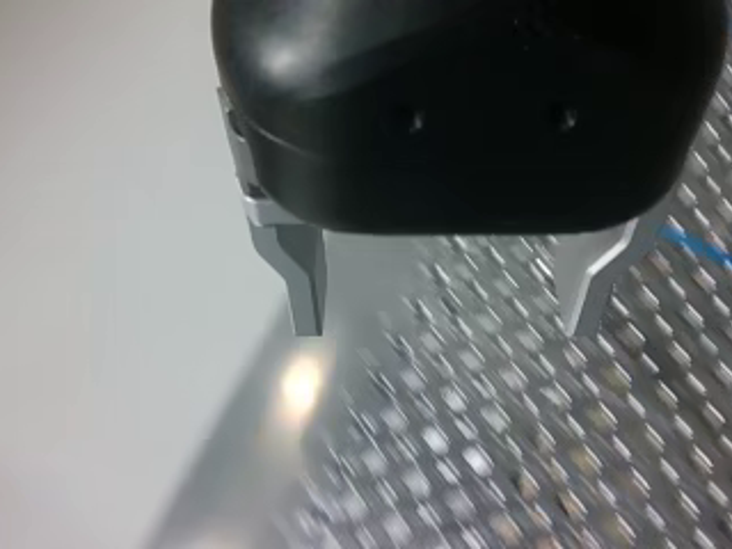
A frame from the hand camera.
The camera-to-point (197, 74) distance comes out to 40.4 centimetres.
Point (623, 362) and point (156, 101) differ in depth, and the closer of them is point (623, 362).
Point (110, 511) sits 30.2 centimetres from the camera.
